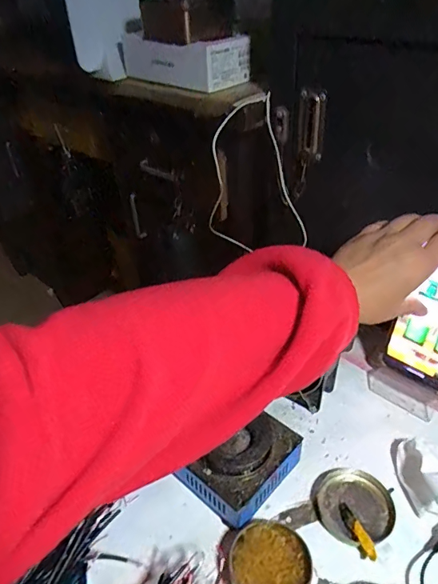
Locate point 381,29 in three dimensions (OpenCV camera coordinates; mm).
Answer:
(160, -259, 442)

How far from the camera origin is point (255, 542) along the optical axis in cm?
36.7

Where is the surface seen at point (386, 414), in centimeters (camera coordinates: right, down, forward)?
(18.3, 13.4, 49.0)

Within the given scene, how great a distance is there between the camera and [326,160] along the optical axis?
1.807ft

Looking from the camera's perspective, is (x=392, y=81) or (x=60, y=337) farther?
(x=392, y=81)

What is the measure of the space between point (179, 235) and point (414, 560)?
0.57m

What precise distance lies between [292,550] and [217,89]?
0.53m

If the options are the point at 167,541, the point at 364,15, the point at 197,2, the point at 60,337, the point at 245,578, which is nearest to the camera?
the point at 60,337

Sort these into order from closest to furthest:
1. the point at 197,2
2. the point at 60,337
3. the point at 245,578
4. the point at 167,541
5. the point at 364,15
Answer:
the point at 60,337
the point at 245,578
the point at 167,541
the point at 364,15
the point at 197,2

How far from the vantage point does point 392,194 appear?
0.52 m

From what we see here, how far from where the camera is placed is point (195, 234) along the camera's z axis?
2.555 feet

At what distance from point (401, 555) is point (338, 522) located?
0.05 metres

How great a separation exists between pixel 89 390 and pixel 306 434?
0.976ft

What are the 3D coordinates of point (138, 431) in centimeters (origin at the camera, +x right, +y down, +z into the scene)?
(-4.5, 7.8, 24.9)

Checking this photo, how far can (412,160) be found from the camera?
0.49 meters

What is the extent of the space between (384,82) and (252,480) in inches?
16.39

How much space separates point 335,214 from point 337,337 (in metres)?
0.29

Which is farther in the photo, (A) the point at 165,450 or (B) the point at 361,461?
(B) the point at 361,461

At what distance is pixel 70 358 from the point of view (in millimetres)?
236

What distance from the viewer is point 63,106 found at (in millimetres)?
969

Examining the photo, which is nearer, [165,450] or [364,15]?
[165,450]

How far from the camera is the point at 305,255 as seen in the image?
32.7cm

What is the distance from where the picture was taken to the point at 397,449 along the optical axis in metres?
0.44
